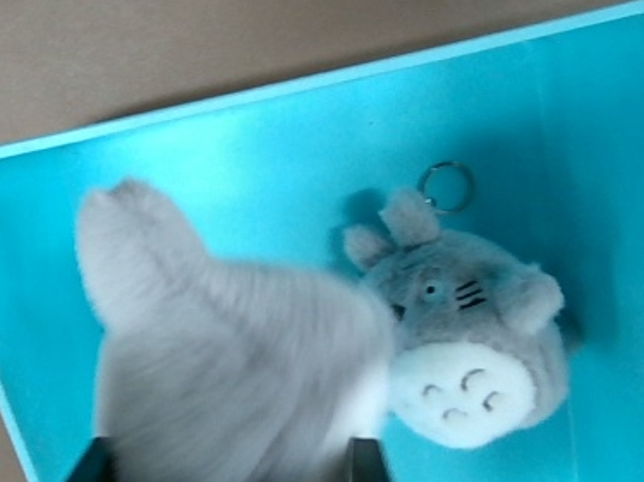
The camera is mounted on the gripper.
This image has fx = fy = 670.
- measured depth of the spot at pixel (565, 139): 292 mm
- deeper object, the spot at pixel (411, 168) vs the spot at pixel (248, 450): The spot at pixel (411, 168)
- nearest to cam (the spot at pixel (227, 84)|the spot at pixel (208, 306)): The spot at pixel (208, 306)
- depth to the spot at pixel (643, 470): 289 mm
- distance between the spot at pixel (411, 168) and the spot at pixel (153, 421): 196 mm
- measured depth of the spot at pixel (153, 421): 146 mm
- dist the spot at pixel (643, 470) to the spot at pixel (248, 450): 215 mm
